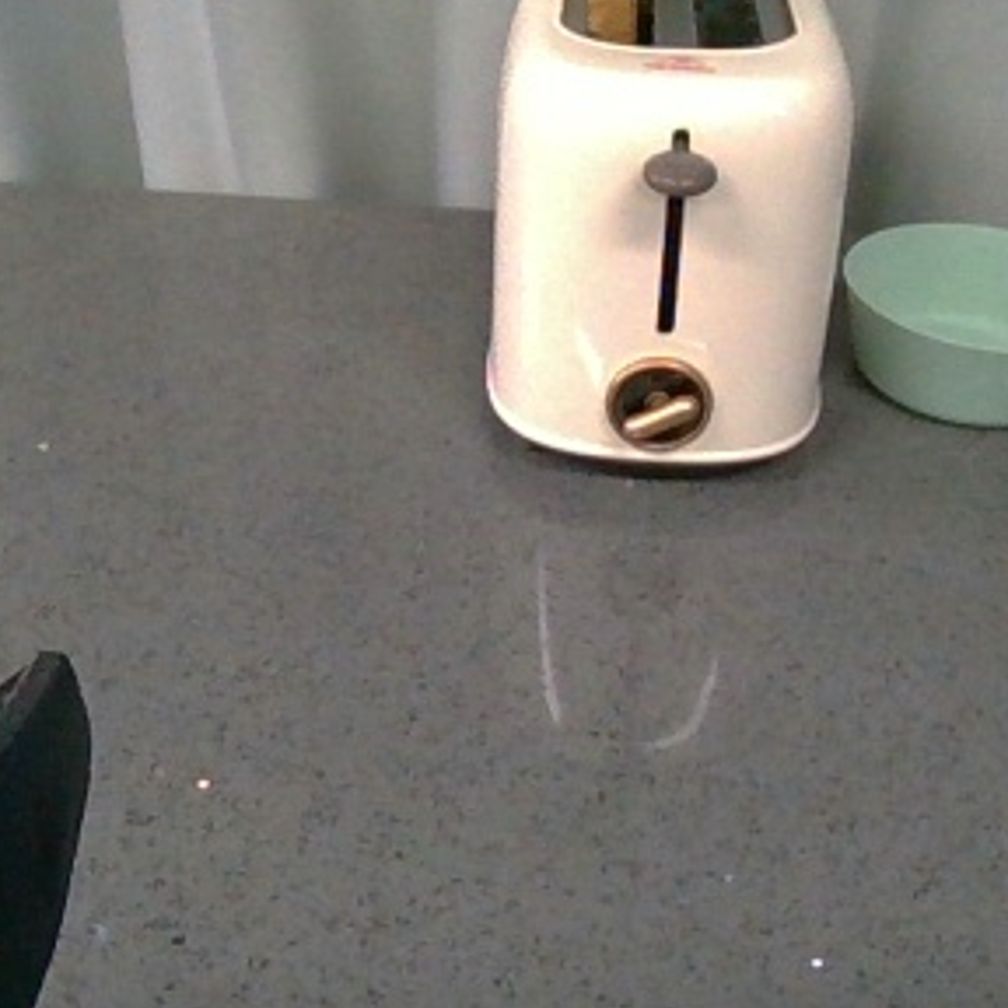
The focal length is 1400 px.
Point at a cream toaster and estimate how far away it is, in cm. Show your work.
Position in the image: (673, 162)
Endpoints: (499, 191), (841, 209)
Size in the image = √((841 - 499)² + (209 - 191)²) = 342 px
Actual size ≈ 12.2 cm
Depth = focal length · actual size / size in the image = 1400 · 12.2 / 342 = 49.9 cm
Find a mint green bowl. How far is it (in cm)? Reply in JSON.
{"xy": [985, 295], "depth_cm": 66.7}
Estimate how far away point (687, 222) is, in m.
0.48
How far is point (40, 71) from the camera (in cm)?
78.0
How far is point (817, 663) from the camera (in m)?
0.47
